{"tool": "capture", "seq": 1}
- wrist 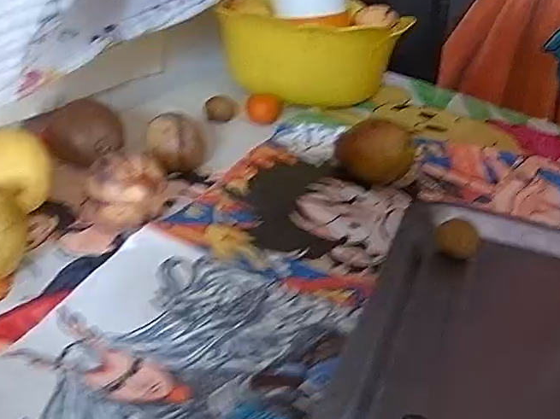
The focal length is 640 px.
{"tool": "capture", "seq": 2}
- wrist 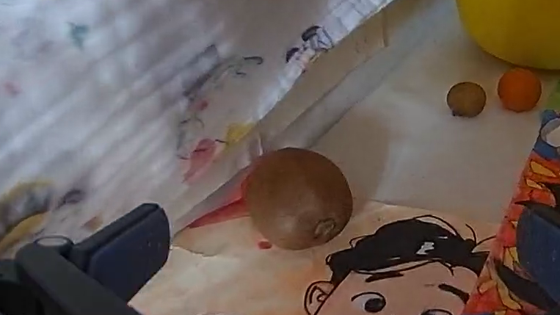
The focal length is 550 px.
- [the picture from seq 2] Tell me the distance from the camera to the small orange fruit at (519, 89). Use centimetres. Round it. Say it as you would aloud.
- Thirty-nine centimetres
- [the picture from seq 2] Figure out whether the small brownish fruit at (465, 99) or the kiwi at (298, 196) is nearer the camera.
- The kiwi
